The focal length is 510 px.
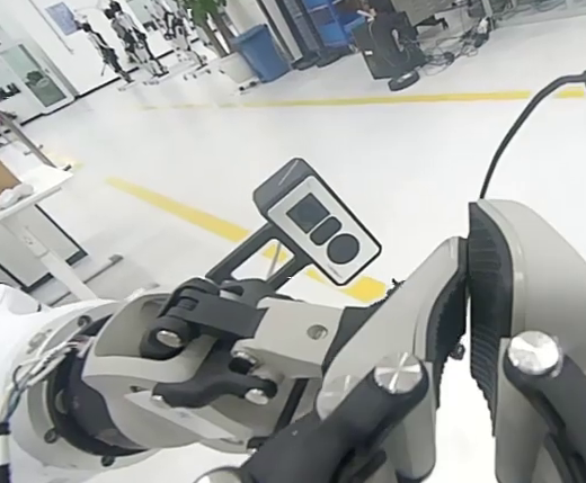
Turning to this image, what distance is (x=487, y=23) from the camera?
3566 mm

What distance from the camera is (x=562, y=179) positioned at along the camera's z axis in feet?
5.687

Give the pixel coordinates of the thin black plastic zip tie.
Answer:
(514, 133)

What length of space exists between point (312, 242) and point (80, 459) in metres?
0.133

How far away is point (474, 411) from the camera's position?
16.55 inches

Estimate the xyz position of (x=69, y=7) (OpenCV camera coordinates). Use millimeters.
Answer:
(-2274, -2616, 6699)

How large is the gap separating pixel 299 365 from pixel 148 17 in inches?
277.02

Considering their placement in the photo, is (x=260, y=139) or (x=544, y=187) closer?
(x=544, y=187)

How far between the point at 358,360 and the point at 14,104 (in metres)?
7.281

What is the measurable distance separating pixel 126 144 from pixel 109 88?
1664 millimetres

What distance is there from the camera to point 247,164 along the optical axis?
365.2cm

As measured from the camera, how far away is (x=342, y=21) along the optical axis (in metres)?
4.751

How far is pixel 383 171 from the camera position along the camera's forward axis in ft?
8.463

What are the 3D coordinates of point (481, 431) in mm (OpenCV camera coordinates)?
(158, 163, 400)

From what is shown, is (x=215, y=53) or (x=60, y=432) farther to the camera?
(x=215, y=53)

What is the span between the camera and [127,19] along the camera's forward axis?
21.705 feet

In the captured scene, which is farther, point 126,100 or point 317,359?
point 126,100

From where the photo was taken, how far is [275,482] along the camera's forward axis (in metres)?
0.074
